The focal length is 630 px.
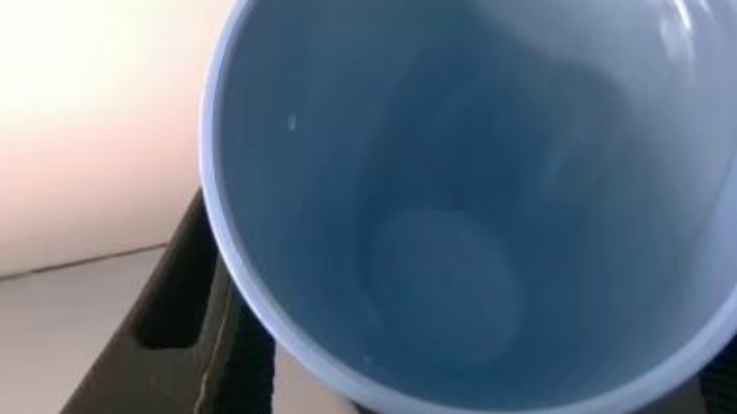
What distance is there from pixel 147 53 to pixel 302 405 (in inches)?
11.13

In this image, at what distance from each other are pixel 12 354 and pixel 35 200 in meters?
0.107

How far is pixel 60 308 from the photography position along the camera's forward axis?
478 mm

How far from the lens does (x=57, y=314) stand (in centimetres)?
47.3

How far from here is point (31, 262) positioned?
0.490 metres

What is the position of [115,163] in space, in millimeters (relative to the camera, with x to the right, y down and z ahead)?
(-178, -31, 453)

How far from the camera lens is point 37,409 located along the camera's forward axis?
42.6cm

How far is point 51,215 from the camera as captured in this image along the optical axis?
18.22 inches

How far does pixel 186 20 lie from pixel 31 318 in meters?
0.248

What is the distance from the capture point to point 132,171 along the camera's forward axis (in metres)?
0.464

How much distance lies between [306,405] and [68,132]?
0.860 feet

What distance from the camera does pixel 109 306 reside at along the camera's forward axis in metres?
0.492

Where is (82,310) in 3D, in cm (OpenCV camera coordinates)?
(-21.1, 7.6, 48.2)

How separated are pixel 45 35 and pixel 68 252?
0.202m

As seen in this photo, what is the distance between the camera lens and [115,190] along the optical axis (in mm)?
473

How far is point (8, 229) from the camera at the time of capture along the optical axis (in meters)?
0.455

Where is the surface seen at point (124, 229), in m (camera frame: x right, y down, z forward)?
(-0.191, 0.017, 0.508)

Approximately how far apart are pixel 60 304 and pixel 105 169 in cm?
11.1
